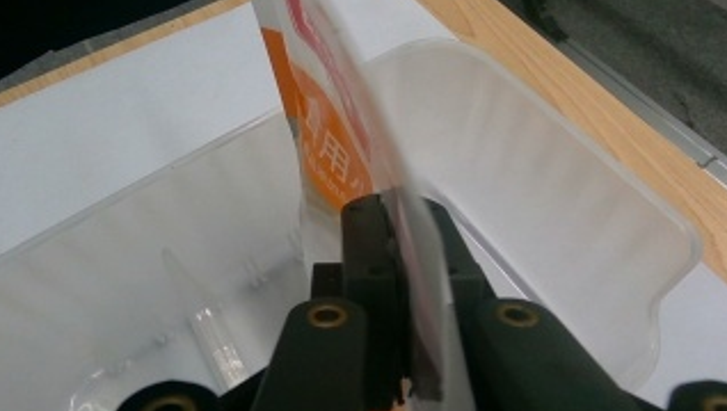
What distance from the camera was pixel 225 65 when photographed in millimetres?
334

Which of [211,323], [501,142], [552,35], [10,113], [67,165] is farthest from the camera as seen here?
[552,35]

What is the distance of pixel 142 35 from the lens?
0.371 metres

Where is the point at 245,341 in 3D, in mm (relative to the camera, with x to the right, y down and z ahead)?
(-55, 64, 231)

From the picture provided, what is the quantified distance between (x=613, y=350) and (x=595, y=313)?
0.017 metres

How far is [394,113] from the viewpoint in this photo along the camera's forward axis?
8.92 inches

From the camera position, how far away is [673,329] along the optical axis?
0.228 meters

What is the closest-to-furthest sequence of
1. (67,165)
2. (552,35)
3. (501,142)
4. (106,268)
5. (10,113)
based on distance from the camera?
1. (106,268)
2. (501,142)
3. (67,165)
4. (10,113)
5. (552,35)

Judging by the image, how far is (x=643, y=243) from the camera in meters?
0.171

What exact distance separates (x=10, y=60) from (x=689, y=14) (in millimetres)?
1560

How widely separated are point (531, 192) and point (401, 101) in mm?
68

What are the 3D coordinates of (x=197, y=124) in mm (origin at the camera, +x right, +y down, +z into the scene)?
(-104, -51, 309)

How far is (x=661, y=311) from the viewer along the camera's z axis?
23.3 centimetres

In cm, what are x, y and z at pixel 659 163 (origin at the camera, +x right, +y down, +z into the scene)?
(17.5, -2.5, 29.8)

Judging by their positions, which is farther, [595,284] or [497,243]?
[497,243]

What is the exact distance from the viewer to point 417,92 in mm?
220

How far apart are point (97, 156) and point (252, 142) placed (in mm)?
166

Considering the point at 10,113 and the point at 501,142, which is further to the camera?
the point at 10,113

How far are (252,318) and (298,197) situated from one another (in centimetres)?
6.4

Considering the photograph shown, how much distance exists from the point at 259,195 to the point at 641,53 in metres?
1.250

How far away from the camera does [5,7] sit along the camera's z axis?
914mm

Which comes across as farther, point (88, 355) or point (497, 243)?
point (497, 243)

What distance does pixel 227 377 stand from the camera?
0.223m
